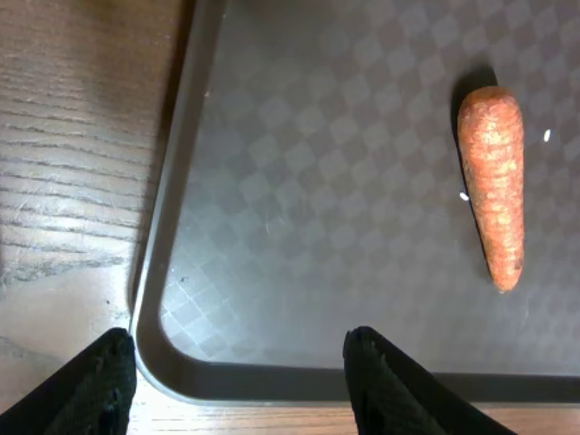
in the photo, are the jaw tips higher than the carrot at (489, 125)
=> no
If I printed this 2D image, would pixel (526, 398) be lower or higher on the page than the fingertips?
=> lower
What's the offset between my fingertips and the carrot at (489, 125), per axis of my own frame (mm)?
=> 114 millimeters right, 18 millimeters up and 115 millimeters forward
